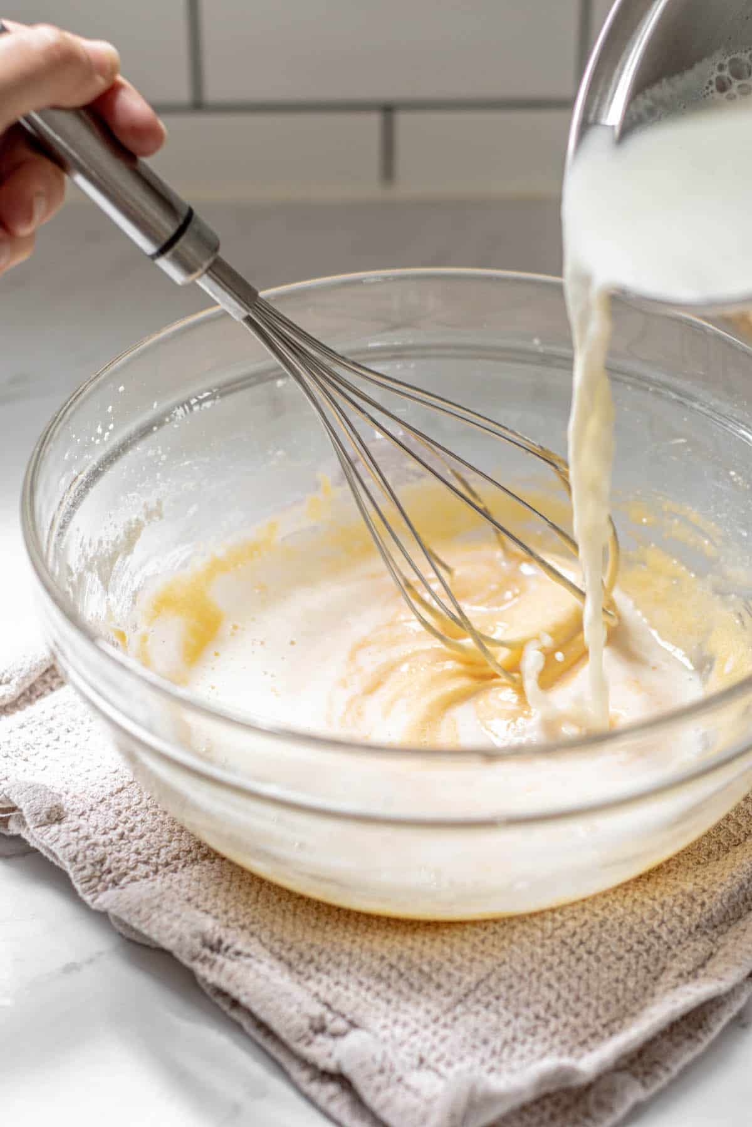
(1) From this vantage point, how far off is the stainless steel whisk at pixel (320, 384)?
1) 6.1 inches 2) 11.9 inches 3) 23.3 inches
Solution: 3) 23.3 inches
